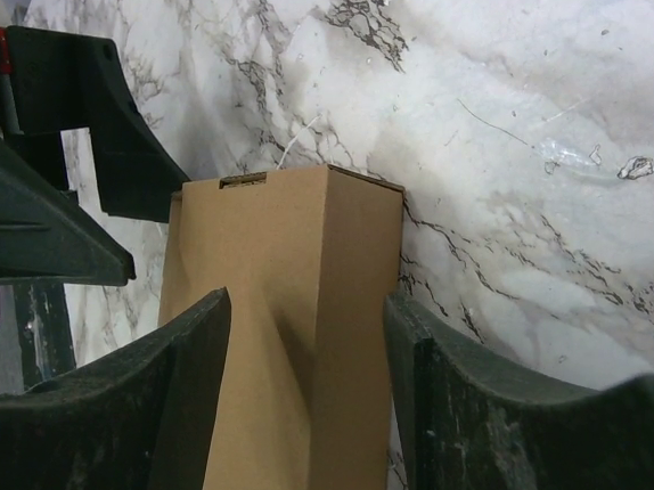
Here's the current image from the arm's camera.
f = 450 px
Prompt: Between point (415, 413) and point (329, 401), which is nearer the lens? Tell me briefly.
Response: Point (415, 413) is closest.

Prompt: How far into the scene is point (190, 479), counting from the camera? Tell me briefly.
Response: Depth: 10.3cm.

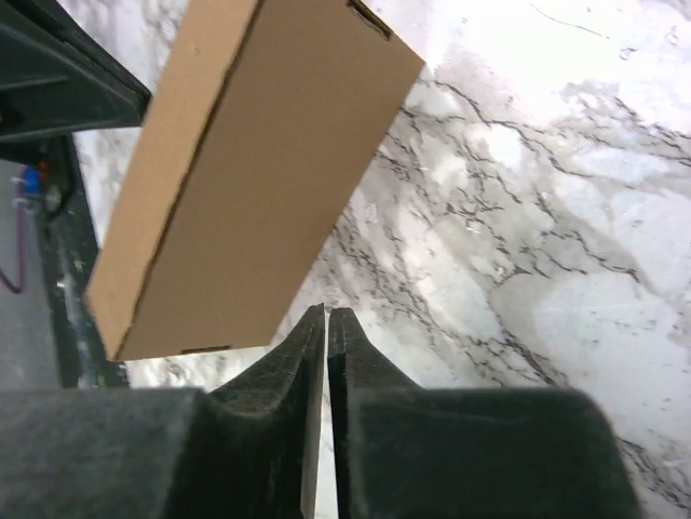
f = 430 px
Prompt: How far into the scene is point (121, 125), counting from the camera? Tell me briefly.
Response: Depth: 20.1cm.

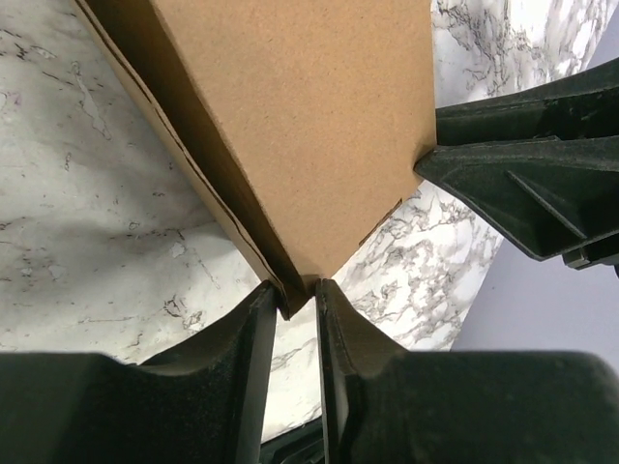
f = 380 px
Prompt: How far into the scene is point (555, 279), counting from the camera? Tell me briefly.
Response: Depth: 52.0cm.

